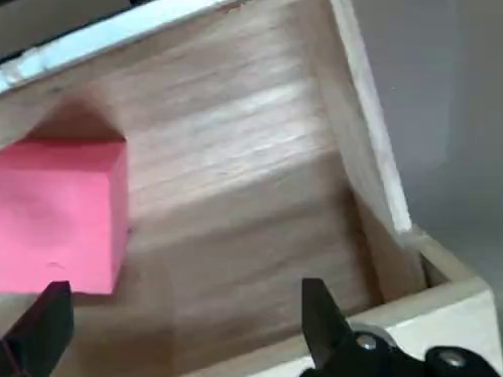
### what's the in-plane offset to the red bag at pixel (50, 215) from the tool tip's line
Left by 0.060 metres, then up by 0.024 metres.

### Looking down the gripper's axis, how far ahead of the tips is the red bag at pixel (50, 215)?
Approx. 0.012 metres.

